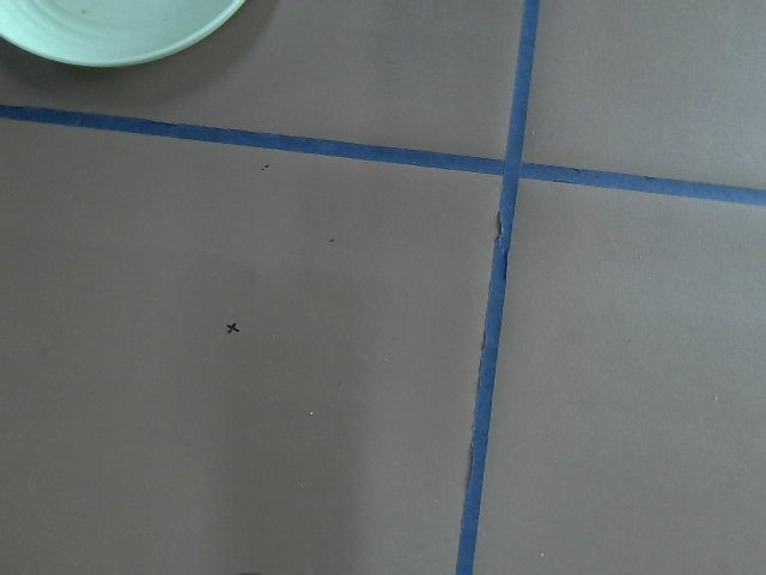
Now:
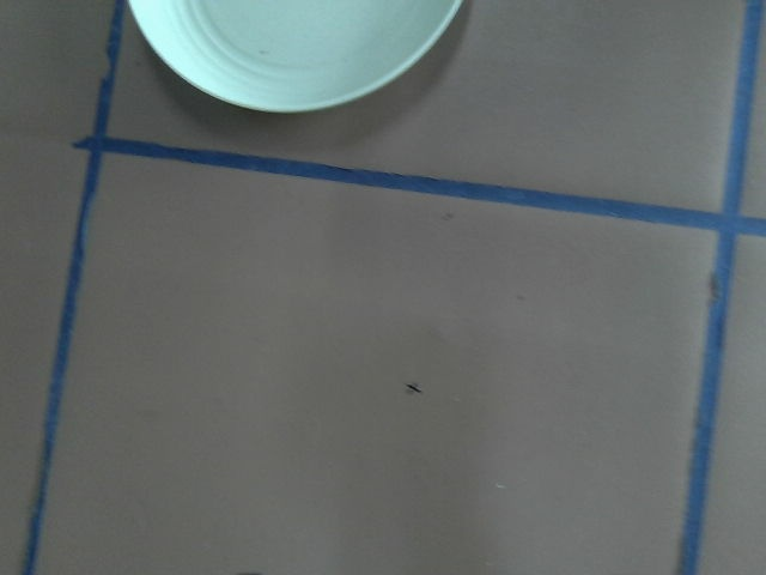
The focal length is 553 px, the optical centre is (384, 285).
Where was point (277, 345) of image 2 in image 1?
[104, 294]
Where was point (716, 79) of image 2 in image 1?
[499, 41]
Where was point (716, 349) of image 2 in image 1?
[502, 280]
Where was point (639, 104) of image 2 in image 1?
[434, 64]
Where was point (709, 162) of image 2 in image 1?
[494, 115]
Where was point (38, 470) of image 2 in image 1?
out of view
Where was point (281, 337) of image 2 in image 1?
[108, 285]
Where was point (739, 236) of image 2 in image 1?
[520, 180]
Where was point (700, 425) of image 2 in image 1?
[490, 349]
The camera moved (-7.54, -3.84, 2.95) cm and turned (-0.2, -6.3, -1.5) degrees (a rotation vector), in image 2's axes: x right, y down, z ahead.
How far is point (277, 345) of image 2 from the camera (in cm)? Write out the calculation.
Same point in image 1: (104, 294)
Lens distortion: small
Without the rotation = (104, 294) rotated by (0.2, 6.3, 1.5) degrees = (177, 285)
Disparity in x = 177 − 277 = -100 px
Pixels from centre = 177 − 384 = -207 px
Depth = (focal length × move right − pixels from centre × move ahead) / disparity = (553 × (-7.54) − (-207) × 2.95) / (-100) = (-4169.62 − (-610.65)) / (-100) = -3558.97 / (-100) = 35.6 cm
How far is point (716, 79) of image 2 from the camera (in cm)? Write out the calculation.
Same point in image 1: (499, 41)
Lens distortion: small
Without the rotation = (499, 41) rotated by (0.2, 6.3, 1.5) degrees = (571, 35)
Disparity in x = 571 − 716 = -145 px
Pixels from centre = 571 − 384 = 187 px
Depth = (focal length × move right − pixels from centre × move ahead) / disparity = (553 × (-7.54) − 187 × 2.95) / (-145) = (-4169.62 − 551.65) / (-145) = -4721.27 / (-145) = 32.6 cm
